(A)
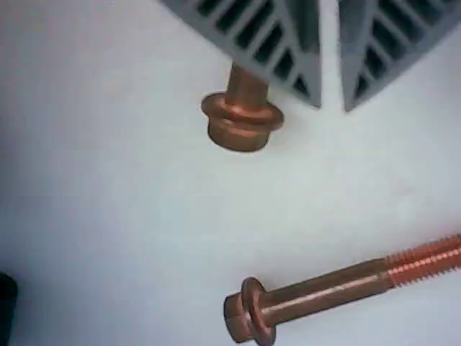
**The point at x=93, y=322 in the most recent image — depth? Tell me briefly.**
Estimated at 14.3 cm.

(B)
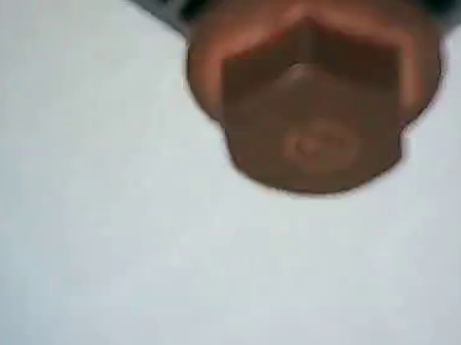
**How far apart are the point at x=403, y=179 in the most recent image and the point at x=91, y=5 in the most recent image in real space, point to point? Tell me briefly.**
approx 16.8 cm

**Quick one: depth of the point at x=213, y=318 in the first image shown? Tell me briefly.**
14.9 cm, roughly.

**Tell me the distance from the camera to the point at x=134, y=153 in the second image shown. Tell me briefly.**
27.2 cm, roughly.

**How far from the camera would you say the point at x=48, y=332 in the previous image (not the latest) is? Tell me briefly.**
It's 13.6 cm away.

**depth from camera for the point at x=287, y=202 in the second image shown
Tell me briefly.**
I'd estimate 27.5 cm.

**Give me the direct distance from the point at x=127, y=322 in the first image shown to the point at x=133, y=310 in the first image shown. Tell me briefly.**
Close to 0.5 cm.

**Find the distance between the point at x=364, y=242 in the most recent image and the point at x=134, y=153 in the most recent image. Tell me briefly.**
I'd say 11.8 cm.

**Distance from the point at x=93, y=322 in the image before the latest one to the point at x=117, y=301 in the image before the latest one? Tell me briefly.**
Roughly 1.2 cm in a straight line.

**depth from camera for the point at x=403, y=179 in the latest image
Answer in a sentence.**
The camera is 27.5 cm from the point at x=403, y=179 in the latest image.

